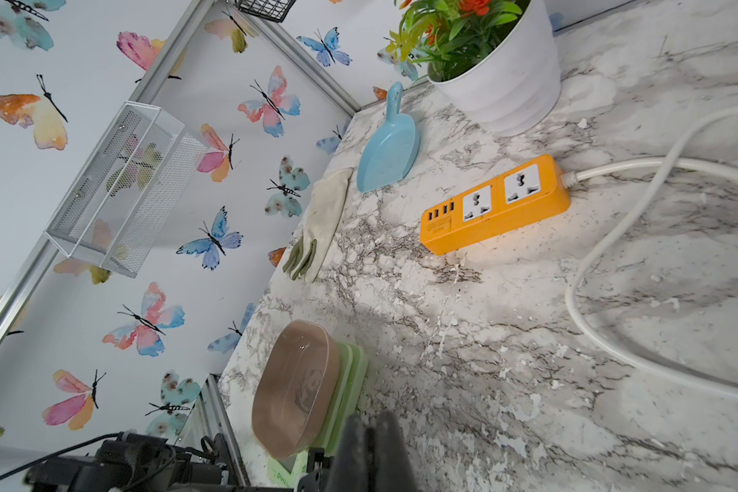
In the real world, the longest dimension of the orange power strip at pixel (520, 197) is about 0.152 m.
In terms of distance to the camera, between the orange power strip at pixel (520, 197) and the blue dustpan at pixel (390, 153) the larger belongs to the blue dustpan.
The orange power strip at pixel (520, 197) has a width of 0.055 m.
